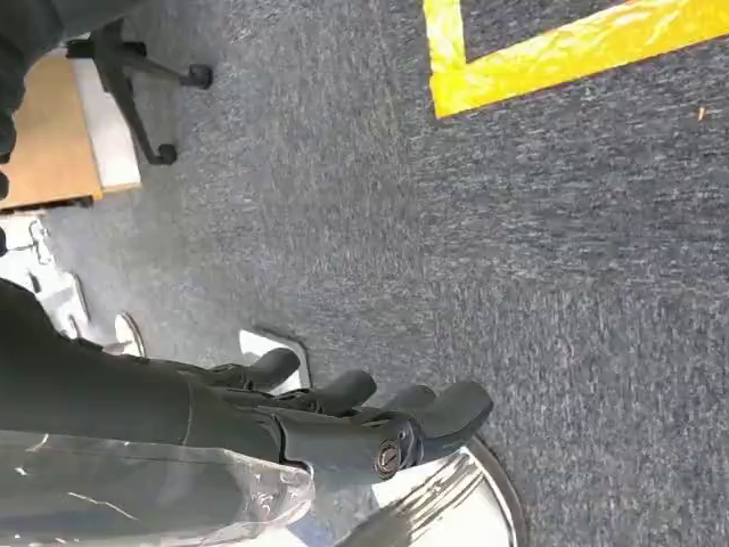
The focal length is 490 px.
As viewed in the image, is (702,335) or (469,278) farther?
(469,278)

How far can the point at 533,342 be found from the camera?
71.6 centimetres

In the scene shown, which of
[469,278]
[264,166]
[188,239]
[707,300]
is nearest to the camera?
[707,300]

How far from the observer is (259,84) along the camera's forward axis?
1.058 metres

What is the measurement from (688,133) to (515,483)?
1.849 ft

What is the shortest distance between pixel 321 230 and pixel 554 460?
0.586 meters

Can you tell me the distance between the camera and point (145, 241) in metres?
1.830

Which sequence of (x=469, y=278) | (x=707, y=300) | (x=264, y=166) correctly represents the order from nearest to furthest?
(x=707, y=300)
(x=469, y=278)
(x=264, y=166)

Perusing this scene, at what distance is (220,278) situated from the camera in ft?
4.672

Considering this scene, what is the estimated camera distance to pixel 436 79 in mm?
727

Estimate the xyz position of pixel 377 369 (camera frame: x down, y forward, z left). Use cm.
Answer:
(19.3, 99.1, -2.5)

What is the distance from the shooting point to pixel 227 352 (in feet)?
4.954

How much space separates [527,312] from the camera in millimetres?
711

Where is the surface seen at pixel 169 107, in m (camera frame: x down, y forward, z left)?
(-0.489, 1.420, 0.577)

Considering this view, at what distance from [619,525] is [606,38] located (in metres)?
0.625

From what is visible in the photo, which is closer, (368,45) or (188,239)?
(368,45)

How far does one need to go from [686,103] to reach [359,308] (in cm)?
62.4

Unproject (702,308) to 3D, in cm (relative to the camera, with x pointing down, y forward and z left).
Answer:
(3.8, 55.4, -36.6)

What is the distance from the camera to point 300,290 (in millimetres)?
1125

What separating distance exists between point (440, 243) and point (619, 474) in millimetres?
404

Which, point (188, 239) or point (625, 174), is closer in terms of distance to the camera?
point (625, 174)

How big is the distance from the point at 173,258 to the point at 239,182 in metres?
0.591

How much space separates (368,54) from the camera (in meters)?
0.813
